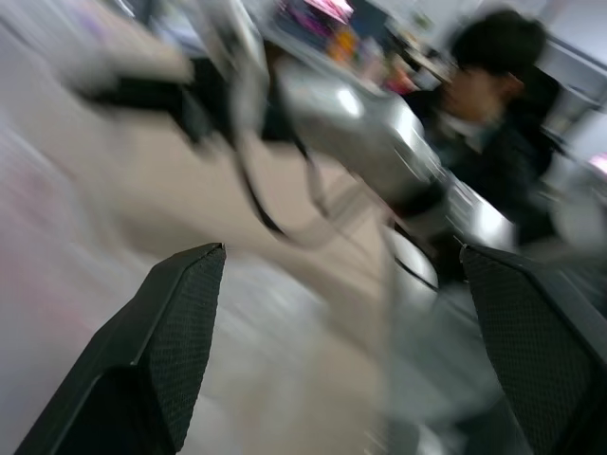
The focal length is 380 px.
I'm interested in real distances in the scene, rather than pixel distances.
Say how far the spot at (143, 323) is from the spot at (147, 85). A rough figure will do. Tell me briefly.
=> The distance is about 0.20 metres.
Say how far the spot at (363, 134) is from the spot at (477, 286). A rough figure will do. Tell me briefly.
=> The distance is about 0.20 metres.
Say how far the spot at (536, 27) is from the spot at (203, 230). A rough figure will do. Tell me briefly.
=> The distance is about 0.93 metres.
What's the camera-distance offset of the spot at (147, 85) beyond the spot at (143, 323)? A rough figure will do. Tell me briefly.
=> The spot at (147, 85) is 0.16 metres farther back.
Which is closer: the spot at (363, 134), the spot at (203, 230)? Tell me briefly.
=> The spot at (363, 134) is closest.
